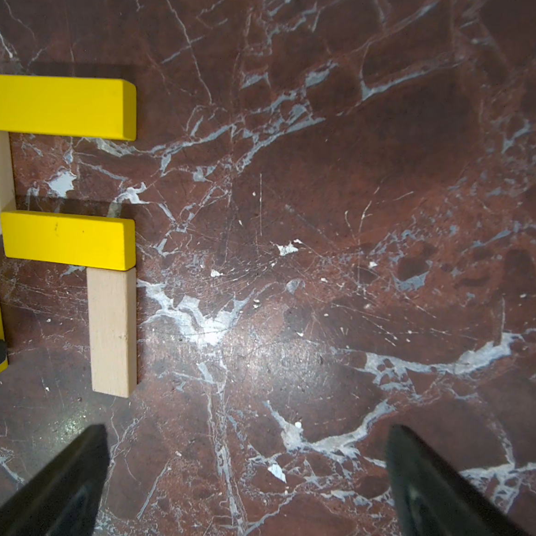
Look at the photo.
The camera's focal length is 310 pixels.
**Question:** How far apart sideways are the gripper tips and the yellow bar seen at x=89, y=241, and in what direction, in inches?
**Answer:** 4.1 in left

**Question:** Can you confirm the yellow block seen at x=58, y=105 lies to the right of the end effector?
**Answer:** no

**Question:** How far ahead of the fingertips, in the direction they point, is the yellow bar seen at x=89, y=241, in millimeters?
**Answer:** 123 mm

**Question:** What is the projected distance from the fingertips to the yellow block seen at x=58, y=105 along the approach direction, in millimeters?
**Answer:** 140 mm

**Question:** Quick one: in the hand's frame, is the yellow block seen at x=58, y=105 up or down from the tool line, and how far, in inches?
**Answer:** 3.2 in up

